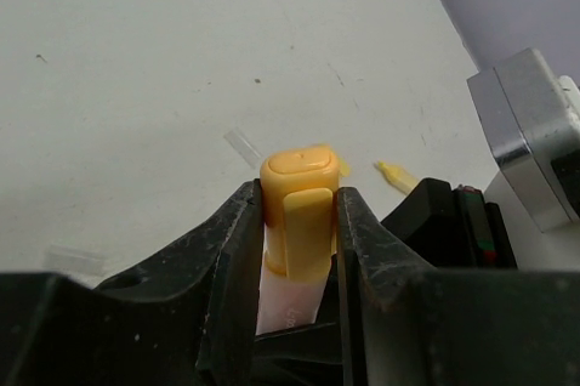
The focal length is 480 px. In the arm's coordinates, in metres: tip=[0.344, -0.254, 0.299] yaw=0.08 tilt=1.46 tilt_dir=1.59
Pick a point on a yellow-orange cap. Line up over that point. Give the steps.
Yellow-orange cap: pixel (299, 177)
Going straight down, the gripper lands at: (301, 196)
Gap right in the picture ≈ -0.007 m
Gap up in the picture ≈ -0.002 m
Picture right, in the arm's axes = (cos(yaw), sin(yaw)) = (cos(0.08), sin(0.08)) = (0.997, 0.080)
Picture up, in the arm's axes = (-sin(yaw), cos(yaw)) = (-0.080, 0.997)
Move = gap right · picture right + gap up · picture up = -0.007 · (0.997, 0.080) + (-0.002) · (-0.080, 0.997) = (-0.007, -0.003) m
Goal = tip + move = (0.344, -0.254) + (-0.007, -0.003) = (0.337, -0.257) m
Distance to move = √((-0.007)² + (-0.003)²) = 0.008 m
Lined up before the move (within 0.02 m)? 0.008 < 0.02, so yes
